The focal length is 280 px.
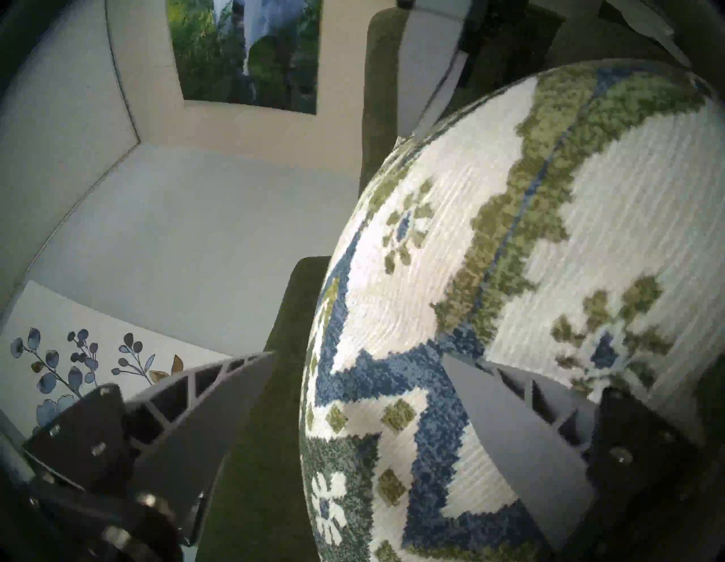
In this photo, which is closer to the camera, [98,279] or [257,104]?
[98,279]

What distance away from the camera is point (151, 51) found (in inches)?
44.09

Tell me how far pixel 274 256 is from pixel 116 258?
736mm

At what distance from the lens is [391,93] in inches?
15.48

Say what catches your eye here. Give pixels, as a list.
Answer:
- cushion [470,275]

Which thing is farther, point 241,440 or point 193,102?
point 193,102

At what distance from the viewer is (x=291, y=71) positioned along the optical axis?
1.209 metres

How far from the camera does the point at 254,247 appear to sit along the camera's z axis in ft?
4.115

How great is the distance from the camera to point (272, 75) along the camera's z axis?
4.044 ft

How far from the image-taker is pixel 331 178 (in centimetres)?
164.0

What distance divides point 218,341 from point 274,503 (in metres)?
0.687

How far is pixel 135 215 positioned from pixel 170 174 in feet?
1.212

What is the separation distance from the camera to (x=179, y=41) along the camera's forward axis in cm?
108.6

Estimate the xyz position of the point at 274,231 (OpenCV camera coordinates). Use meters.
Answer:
(-0.425, -0.247, 1.325)

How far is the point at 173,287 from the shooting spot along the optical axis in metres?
1.070

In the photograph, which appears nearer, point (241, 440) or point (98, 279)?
point (241, 440)

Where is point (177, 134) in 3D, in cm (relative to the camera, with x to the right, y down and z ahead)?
(-118.5, -94.9, 156.5)

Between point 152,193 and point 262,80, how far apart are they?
2.782ft
